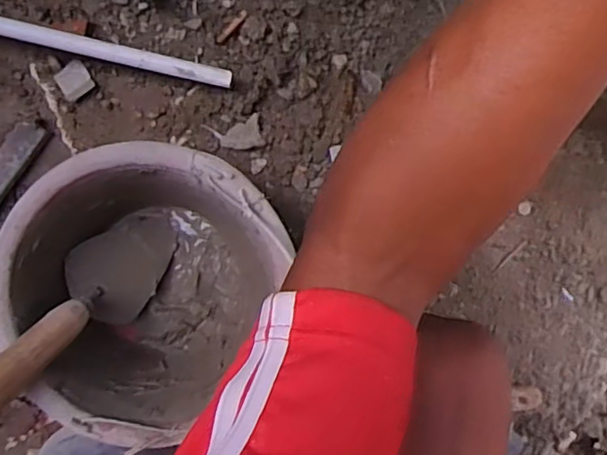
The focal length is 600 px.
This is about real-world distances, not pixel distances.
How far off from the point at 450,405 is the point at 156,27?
1.475ft

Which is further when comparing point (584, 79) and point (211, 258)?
point (211, 258)

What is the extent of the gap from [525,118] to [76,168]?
363 mm

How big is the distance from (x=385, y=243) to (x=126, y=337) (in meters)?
0.42

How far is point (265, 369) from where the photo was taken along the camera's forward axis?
25.0 centimetres

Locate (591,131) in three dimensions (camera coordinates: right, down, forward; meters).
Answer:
(0.341, -0.114, 0.742)

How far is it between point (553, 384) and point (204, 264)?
414 mm

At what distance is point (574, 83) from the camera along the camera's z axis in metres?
0.23

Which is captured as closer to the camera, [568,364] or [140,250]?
[140,250]

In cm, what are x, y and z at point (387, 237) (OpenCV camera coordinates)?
(3.6, 0.5, 26.4)

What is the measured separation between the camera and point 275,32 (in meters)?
0.62

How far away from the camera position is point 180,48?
60.9cm

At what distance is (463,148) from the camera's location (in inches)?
9.56

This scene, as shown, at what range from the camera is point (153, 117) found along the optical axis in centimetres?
62.3

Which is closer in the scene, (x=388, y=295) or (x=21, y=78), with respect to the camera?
(x=388, y=295)

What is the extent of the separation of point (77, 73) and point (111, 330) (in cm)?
26.5

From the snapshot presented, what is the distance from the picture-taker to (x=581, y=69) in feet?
0.76

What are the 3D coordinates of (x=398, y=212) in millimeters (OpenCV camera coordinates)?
(40, -6, 260)

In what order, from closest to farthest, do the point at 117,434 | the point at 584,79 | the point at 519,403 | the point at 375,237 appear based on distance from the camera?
the point at 584,79, the point at 375,237, the point at 117,434, the point at 519,403

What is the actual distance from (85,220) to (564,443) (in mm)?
620

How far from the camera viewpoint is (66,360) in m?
0.52

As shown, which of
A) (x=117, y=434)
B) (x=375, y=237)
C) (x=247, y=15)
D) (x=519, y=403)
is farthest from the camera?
(x=519, y=403)

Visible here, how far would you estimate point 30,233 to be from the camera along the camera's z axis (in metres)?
0.49
